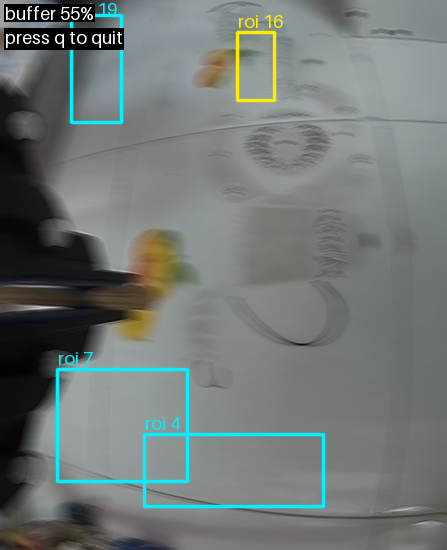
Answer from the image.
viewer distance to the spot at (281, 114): 29.4 centimeters
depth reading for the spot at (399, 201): 24.6 centimeters
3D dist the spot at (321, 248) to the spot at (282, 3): 33.5 centimeters
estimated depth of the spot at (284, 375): 24.3 centimeters
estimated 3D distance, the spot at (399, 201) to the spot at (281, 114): 13.3 centimeters
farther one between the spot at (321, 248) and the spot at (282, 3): The spot at (282, 3)
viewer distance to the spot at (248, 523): 22.1 centimeters
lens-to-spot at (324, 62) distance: 29.5 centimeters
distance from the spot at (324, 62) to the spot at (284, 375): 30.2 centimeters
